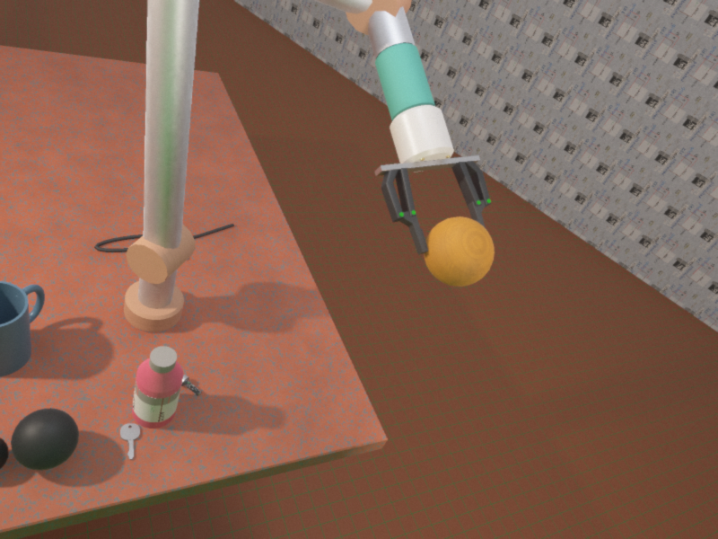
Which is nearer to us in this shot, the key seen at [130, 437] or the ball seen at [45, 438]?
The ball

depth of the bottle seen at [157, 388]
661mm

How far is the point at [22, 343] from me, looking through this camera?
689mm

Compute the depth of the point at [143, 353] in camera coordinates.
787mm

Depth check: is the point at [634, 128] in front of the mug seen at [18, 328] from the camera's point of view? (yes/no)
No

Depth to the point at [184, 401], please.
756mm

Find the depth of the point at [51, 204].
930mm

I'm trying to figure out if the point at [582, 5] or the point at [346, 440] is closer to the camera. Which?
The point at [346, 440]

